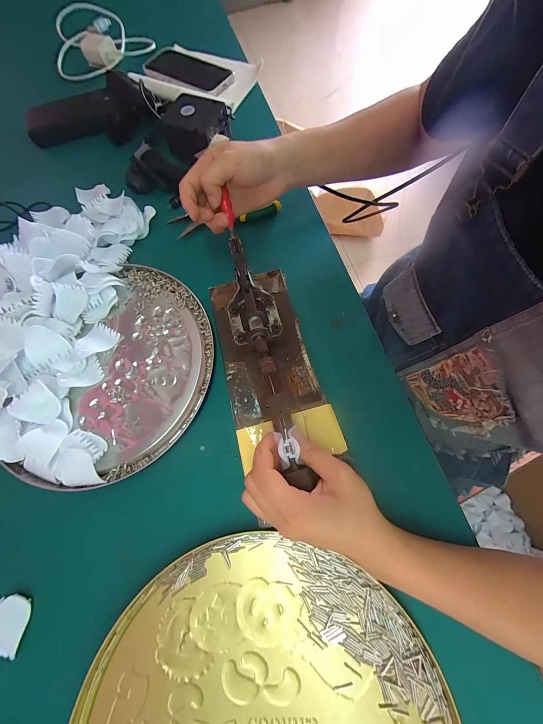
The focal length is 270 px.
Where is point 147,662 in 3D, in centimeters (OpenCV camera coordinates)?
(-10.6, 25.7, 23.6)

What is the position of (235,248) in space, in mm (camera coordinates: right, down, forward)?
(-38, -125, 289)

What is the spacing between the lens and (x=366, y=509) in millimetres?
211

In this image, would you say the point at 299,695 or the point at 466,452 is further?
the point at 466,452

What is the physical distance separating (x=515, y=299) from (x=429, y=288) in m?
0.086

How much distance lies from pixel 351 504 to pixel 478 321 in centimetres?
20.1

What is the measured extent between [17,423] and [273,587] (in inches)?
11.94

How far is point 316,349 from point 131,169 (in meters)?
0.374

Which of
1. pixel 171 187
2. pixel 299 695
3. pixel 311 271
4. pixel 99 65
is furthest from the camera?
pixel 99 65

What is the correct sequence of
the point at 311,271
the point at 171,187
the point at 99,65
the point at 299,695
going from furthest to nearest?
the point at 99,65 > the point at 171,187 > the point at 311,271 > the point at 299,695

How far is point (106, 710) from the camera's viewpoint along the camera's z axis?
22.7 centimetres

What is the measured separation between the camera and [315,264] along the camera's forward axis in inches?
14.08

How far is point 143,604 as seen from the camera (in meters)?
0.249

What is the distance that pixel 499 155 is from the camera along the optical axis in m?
0.185

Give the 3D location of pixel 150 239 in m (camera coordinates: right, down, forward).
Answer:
(-0.173, -0.177, 0.382)

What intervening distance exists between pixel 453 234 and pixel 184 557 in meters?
0.389

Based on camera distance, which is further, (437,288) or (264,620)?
(437,288)

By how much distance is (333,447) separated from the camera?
0.908 feet

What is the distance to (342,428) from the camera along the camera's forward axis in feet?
0.942

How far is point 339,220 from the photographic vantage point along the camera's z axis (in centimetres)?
119.7

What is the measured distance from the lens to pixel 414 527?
242 mm

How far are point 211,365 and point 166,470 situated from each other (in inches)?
4.81

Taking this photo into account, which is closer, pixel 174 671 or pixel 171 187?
pixel 174 671
